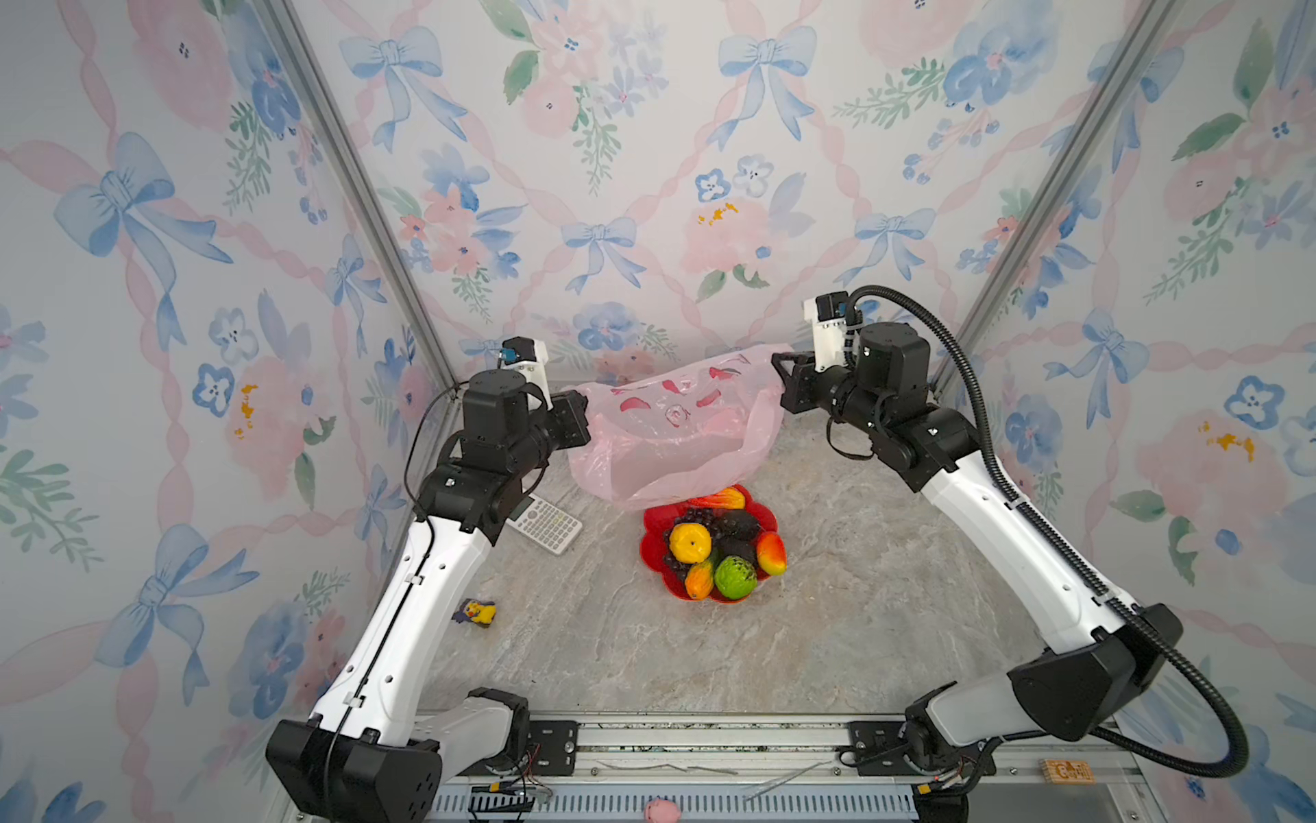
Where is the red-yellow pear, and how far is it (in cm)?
(771, 551), 88.0 cm
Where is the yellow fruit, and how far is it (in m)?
(690, 542), 0.866 m
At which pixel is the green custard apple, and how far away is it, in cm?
(734, 577), 83.0 cm
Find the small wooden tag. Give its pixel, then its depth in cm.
(1056, 771), 73.2 cm
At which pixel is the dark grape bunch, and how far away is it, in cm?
(707, 516), 97.3 cm
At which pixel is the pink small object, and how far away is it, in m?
(658, 809), 0.691 m
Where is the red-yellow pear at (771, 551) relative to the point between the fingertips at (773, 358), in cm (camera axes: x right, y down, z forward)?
2.8, 30.8, 14.9
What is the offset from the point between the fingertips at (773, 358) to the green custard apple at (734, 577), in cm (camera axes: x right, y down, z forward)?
-4.3, 33.9, 9.8
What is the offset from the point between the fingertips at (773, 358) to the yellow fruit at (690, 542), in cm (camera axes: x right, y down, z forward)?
-11.2, 29.1, 13.5
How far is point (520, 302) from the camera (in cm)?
110.8
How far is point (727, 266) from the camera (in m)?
1.056
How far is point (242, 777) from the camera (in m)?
0.666
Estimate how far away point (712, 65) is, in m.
0.792
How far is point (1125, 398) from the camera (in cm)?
77.2
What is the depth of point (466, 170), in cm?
89.8
